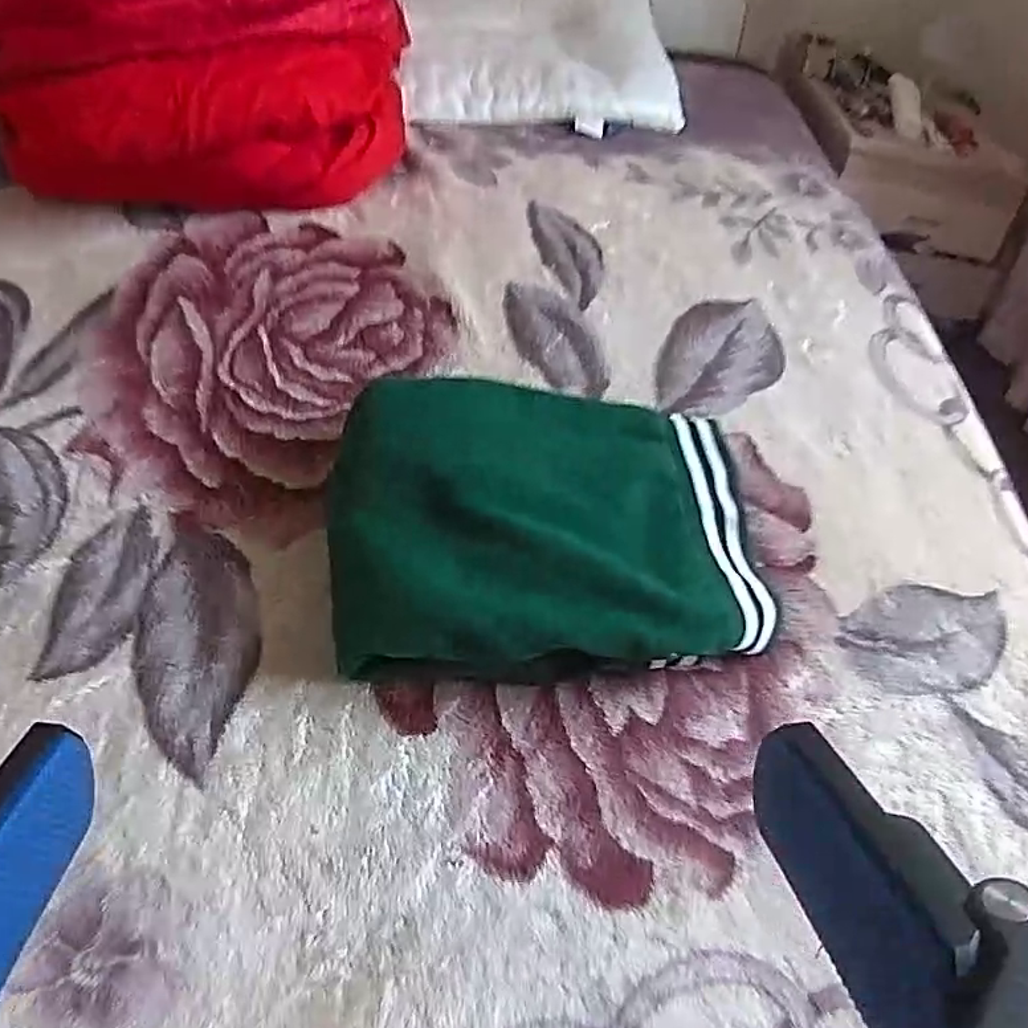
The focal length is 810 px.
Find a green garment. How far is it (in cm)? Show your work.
Pixel: (519, 534)
Edges: (326, 530), (747, 530)
Apparent size = 747 - 326 = 421 px
True size ≈ 34.7 cm
Distance from the camera = focal length * true size / apparent size = 810 * 34.7 / 421 = 66.8 cm
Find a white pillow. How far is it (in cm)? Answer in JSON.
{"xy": [546, 70], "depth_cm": 115.8}
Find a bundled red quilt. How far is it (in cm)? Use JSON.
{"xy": [188, 44], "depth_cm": 86.6}
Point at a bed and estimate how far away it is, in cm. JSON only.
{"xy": [281, 918], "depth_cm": 49.2}
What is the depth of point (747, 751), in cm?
56.2
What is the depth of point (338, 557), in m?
0.629
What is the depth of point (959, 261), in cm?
138.5
